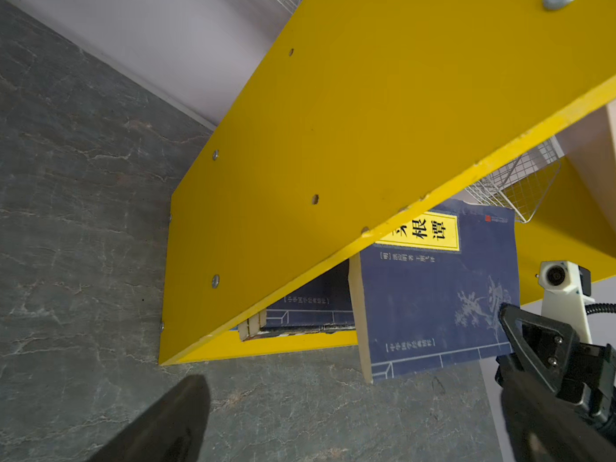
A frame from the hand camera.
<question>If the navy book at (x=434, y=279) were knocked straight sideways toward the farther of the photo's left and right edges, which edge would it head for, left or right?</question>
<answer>Left.</answer>
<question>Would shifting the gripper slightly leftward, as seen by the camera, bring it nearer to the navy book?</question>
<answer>No.</answer>
